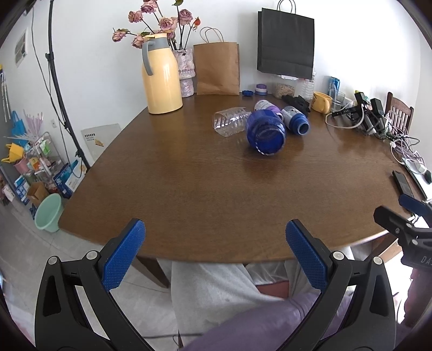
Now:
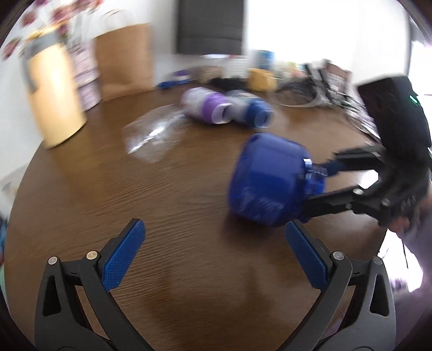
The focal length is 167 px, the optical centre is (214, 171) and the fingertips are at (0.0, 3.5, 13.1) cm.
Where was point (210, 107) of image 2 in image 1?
[268, 114]
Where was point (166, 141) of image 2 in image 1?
[236, 128]
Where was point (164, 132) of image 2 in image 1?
[236, 122]
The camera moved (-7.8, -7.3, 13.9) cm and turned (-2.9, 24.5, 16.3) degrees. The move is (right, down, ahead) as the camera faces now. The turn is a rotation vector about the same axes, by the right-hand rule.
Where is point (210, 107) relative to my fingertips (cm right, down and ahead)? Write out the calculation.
Match in image 1: (268, 114)
Lens distortion: too large to triangulate
Depth ~ 28.1 cm
Right of the camera ~ -0.7 cm
Down from the camera ~ -11.5 cm
Offset = (right, down, depth) - fingertips = (-0.7, -11.5, 28.1) - (0.0, 3.5, 13.1) = (-0.7, -15.0, 15.0) cm
Between the fingers? no
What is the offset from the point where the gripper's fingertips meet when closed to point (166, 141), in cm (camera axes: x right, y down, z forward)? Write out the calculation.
Match in image 1: (236, 128)
Lens distortion: too large to triangulate
Depth ~ 23.3 cm
Right of the camera ~ -6.9 cm
Down from the camera ~ -4.4 cm
Offset = (right, down, depth) - fingertips = (-6.9, -4.4, 23.3) - (0.0, 3.5, 13.1) = (-6.9, -7.9, 10.2) cm
Between the fingers? no
